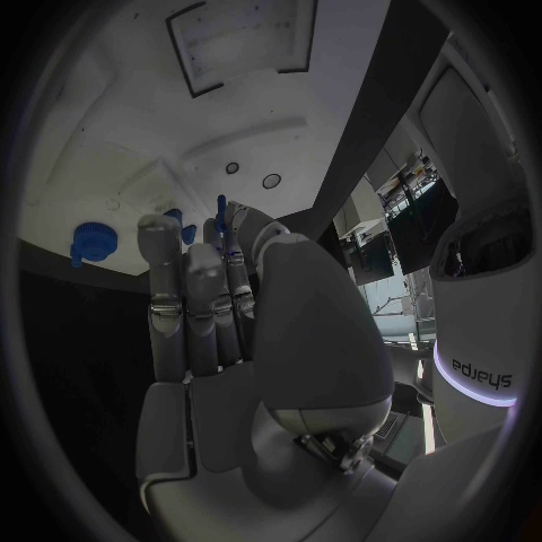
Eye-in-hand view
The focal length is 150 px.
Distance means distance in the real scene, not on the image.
The point at (x=398, y=188) from the point at (x=263, y=142), distance?
Answer:
About 1.266 m.
i need the depth for the point at (x=304, y=169)
Answer:
About 0.170 m.
Find the depth of the point at (x=263, y=142).
Answer:
About 0.117 m.
